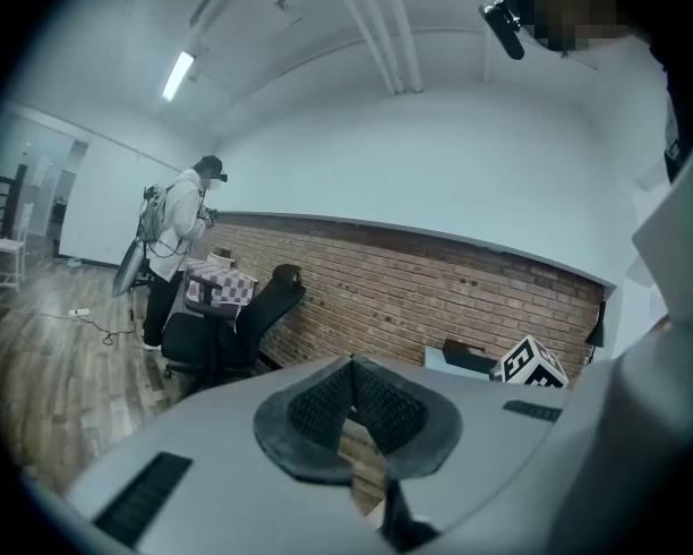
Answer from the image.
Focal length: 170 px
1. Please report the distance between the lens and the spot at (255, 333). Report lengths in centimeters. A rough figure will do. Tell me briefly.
Looks like 96 centimeters.
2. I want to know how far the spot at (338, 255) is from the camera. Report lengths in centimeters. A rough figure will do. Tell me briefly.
Around 129 centimeters.
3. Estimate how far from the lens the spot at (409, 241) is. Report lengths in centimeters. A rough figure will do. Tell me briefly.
108 centimeters.
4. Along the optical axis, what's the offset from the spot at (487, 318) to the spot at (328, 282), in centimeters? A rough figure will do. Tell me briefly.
Roughly 46 centimeters.
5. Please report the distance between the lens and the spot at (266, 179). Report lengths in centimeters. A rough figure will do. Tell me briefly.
The spot at (266, 179) sits about 158 centimeters away.
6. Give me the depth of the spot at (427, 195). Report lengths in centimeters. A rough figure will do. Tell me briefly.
It's about 92 centimeters away.
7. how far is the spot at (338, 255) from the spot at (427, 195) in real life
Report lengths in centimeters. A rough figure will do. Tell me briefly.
My estimate is 75 centimeters.
